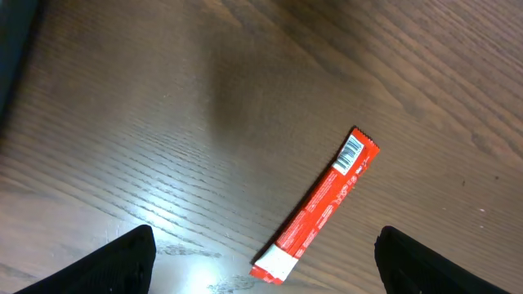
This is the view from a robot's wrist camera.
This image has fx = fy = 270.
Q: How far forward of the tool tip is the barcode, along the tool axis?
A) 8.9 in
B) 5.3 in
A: B
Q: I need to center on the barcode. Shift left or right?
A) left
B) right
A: B
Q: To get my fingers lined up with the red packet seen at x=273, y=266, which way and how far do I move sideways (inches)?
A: right by 0.4 in
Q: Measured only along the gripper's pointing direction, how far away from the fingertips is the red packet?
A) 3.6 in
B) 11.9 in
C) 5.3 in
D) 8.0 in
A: A
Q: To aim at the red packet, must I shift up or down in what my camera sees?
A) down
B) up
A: A
